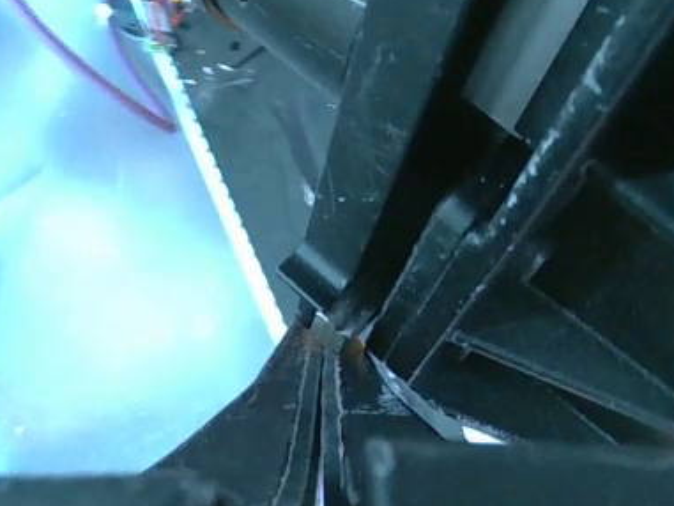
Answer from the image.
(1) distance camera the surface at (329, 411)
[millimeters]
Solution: Close to 96 mm.
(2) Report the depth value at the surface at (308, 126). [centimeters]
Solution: Estimated at 44.7 cm.
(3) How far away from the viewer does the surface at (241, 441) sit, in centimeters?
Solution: I'd say 8.5 cm.
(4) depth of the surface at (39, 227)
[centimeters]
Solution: Around 57.6 cm.
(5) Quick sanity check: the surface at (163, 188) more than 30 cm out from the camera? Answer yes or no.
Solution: Yes
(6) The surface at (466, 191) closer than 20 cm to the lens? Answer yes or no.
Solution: Yes
